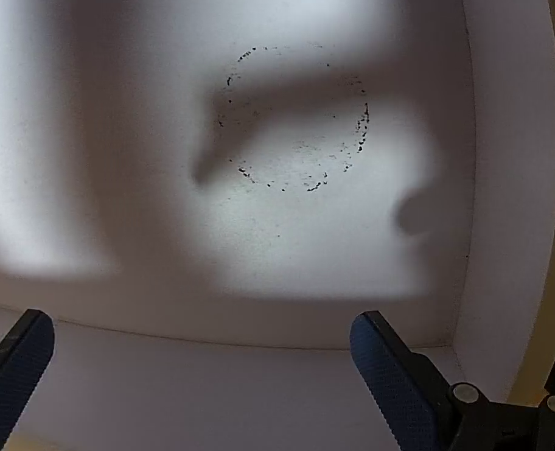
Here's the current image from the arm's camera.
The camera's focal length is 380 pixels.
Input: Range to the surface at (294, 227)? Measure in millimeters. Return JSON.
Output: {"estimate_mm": 207}
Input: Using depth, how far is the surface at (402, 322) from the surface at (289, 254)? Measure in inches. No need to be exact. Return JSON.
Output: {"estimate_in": 3}
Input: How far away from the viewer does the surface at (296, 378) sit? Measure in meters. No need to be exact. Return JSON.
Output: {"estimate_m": 0.20}
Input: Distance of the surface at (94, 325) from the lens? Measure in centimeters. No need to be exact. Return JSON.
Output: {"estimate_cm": 25}
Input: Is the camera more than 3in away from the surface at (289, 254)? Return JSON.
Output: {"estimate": true}
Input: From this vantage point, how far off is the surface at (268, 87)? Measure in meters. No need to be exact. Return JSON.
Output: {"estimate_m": 0.18}
